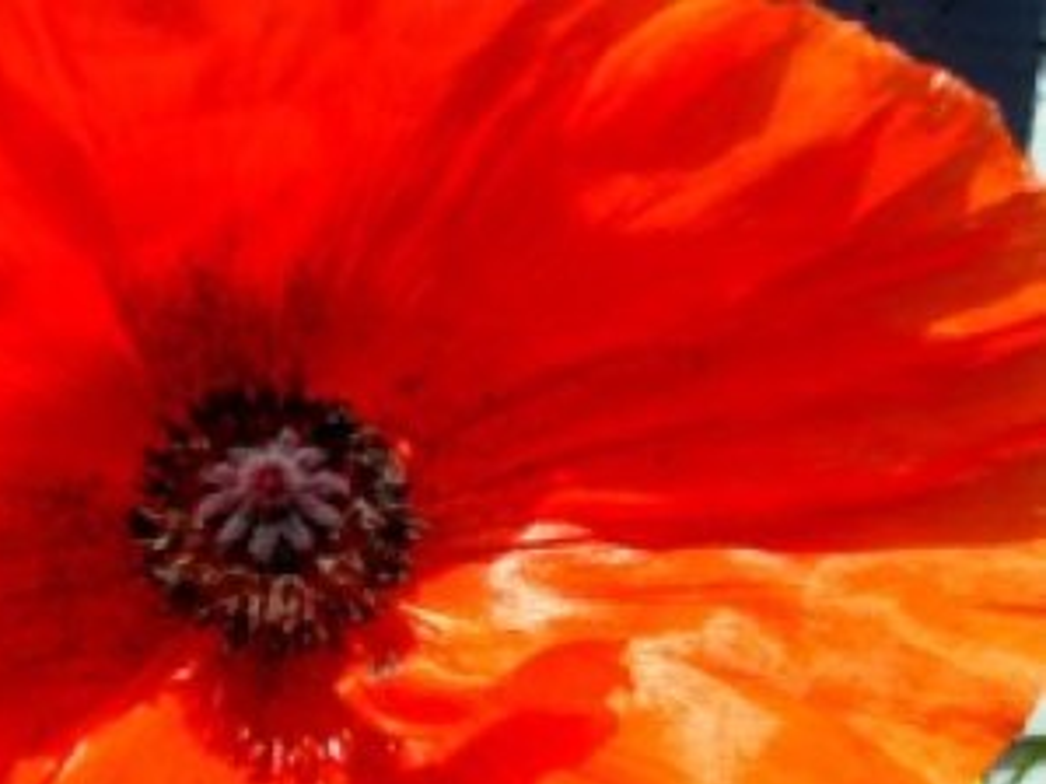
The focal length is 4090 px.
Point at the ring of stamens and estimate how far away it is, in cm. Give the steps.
Position in the image: (274, 519)
Edges: (145, 484), (407, 554)
Apparent span = √((407 − 145)² + (554 − 484)²) = 271 px
True span ≈ 2.5 cm
Depth = focal length × true span / apparent span = 4090 × 2.5 / 271 = 37.7 cm
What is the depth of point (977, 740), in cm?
36.3
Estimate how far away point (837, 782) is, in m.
0.362
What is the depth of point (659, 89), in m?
0.355
